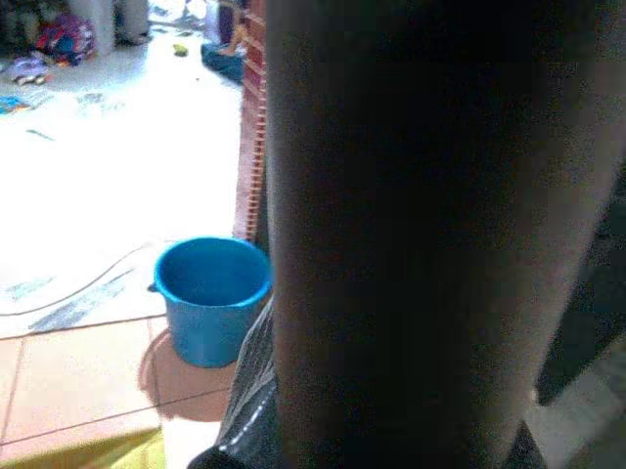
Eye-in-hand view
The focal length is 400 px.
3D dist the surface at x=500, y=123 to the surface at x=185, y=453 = 93 centimeters
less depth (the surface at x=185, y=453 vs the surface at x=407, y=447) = the surface at x=407, y=447
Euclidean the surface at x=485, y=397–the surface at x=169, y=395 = 96 centimeters
